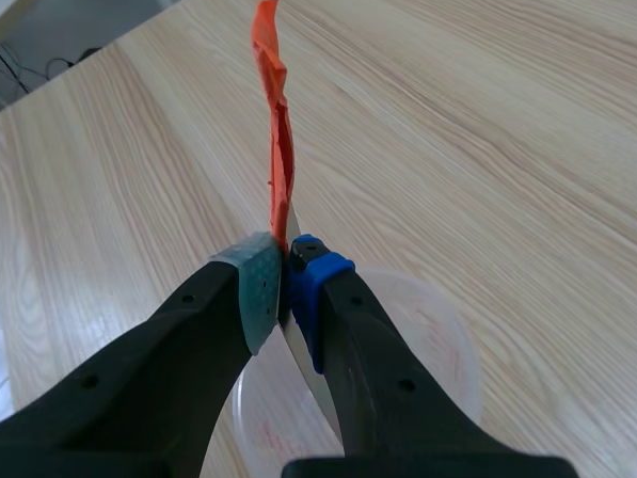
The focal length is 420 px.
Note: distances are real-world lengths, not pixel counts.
The point at [365, 389] and the point at [263, 399] are 201mm apart.
Seen from the camera, the point at [365, 389] lies at a depth of 65mm.
Going straight from the point at [528, 275] to the point at [66, 229] covers 377mm.
In camera coordinates, the point at [48, 286] has a depth of 348mm.
In this image, the depth of the point at [66, 229] is roughly 377mm.
The distance between the lens and the point at [251, 120] is 380mm.
From the lens, the point at [223, 389] is about 96mm away.
